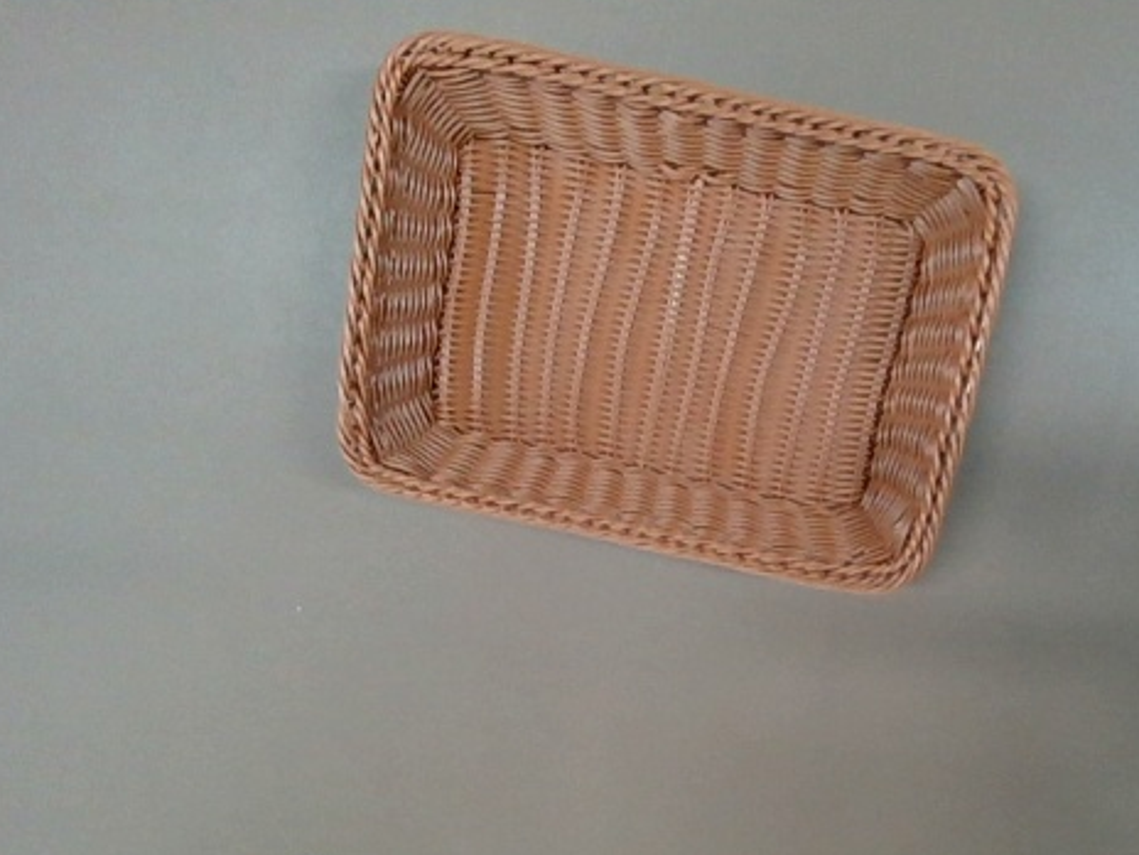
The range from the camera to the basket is 57.2 cm.
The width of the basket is 34.5 cm.
